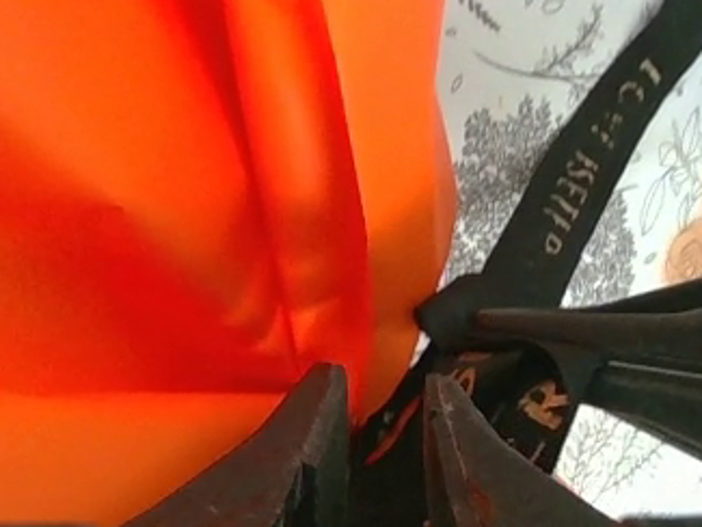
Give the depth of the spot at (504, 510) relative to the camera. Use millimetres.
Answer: 83mm
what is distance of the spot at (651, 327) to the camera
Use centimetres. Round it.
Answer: 15cm
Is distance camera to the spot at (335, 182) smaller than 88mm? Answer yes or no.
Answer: No
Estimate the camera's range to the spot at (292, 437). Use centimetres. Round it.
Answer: 11cm
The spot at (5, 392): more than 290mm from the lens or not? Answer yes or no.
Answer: No
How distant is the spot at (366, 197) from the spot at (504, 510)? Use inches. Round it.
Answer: 3in
